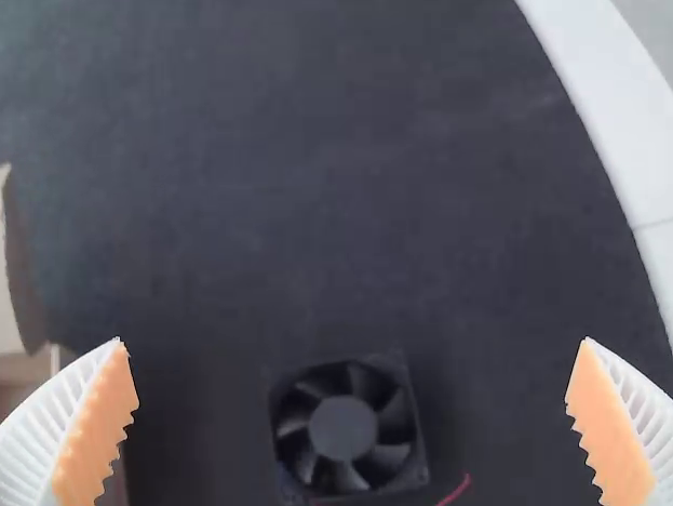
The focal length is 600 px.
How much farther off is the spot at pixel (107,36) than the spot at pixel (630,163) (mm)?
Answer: 155
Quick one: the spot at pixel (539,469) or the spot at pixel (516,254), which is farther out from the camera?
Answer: spot at pixel (516,254)
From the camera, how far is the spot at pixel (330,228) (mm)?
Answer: 449
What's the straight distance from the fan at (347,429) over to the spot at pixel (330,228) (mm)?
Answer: 159
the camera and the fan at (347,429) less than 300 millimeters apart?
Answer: No.
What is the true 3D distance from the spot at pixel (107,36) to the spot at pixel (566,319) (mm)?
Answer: 568
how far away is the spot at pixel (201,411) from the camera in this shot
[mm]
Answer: 399
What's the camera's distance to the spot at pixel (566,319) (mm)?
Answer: 394
